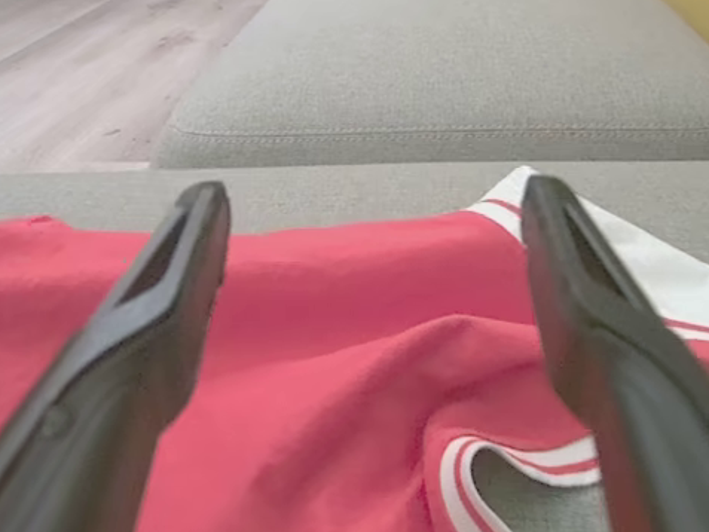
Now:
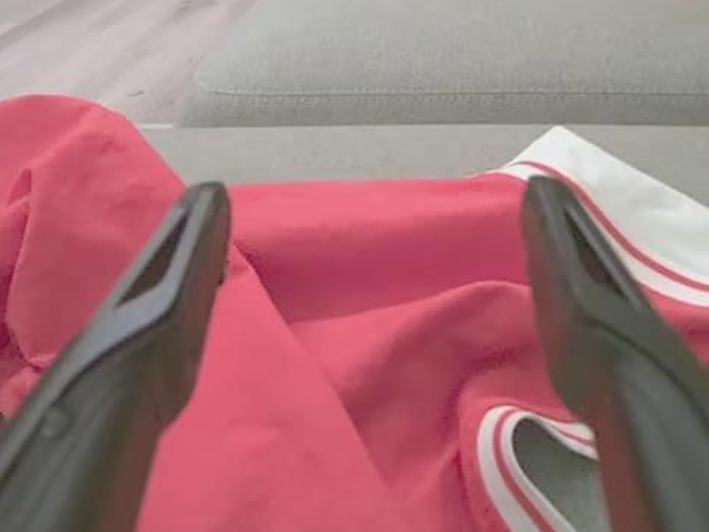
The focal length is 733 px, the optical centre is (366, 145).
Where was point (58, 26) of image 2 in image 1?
[35, 64]
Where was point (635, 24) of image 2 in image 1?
[598, 62]
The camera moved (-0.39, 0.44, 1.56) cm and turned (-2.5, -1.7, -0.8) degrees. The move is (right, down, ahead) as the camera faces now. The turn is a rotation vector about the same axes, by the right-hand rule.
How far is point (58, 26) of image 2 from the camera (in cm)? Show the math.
Match in image 1: (35, 64)
Lens distortion: small
Corrected for the turn = (35, 64) rotated by (2.5, 1.7, 0.8) degrees = (60, 28)
Disparity in x = 60 - 58 = 2 px, too small to triangulate
Estimated depth: about 207.1 cm
